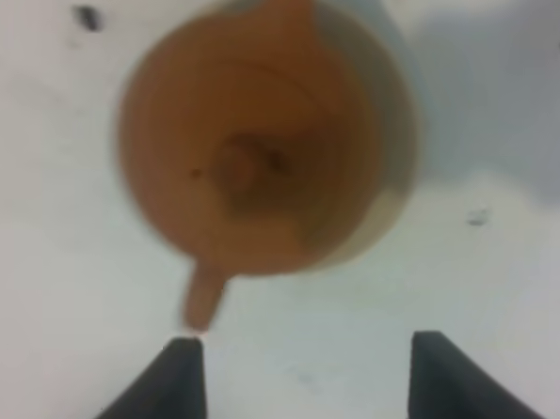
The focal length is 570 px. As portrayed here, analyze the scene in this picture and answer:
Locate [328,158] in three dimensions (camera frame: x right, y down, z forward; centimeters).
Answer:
(1.9, -2.1, 23.1)

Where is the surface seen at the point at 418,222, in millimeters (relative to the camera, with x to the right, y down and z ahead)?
(55, 5, 230)

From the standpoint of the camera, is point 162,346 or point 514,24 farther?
point 162,346

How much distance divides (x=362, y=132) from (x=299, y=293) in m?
0.074

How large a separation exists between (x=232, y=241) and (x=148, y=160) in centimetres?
5.0

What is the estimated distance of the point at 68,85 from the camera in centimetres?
24.3

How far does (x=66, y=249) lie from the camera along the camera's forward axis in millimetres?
263

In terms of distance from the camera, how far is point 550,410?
236 millimetres

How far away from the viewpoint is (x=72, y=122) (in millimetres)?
247

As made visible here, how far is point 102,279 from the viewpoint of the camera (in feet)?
0.862

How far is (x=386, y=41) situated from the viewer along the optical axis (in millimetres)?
216

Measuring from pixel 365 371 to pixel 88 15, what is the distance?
0.188 m

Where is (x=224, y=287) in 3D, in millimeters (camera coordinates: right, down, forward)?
(-24, 34, 252)

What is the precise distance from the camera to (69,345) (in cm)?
27.2

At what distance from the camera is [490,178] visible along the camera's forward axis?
0.221 meters

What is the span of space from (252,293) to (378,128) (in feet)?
0.293

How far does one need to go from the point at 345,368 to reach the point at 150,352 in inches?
3.54

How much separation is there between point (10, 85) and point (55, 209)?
2.18 inches

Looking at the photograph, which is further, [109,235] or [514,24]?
[109,235]

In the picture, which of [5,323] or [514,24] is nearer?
[514,24]

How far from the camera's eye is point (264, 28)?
0.223 m
